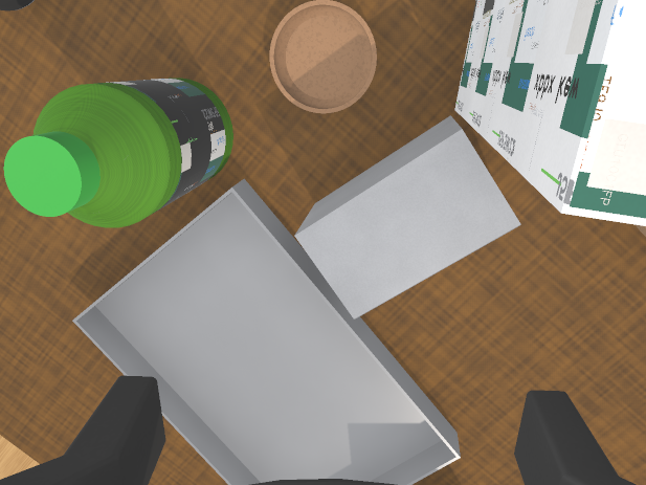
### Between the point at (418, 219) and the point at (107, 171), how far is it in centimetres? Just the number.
13.6

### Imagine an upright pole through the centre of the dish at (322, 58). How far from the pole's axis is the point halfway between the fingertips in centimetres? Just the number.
8.7

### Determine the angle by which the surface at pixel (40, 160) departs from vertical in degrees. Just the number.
90

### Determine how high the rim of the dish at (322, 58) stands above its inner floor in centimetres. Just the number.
0.9

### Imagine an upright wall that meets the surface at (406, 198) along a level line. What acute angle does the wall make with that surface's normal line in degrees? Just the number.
0

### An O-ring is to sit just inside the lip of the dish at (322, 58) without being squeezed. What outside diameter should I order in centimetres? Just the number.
5.3

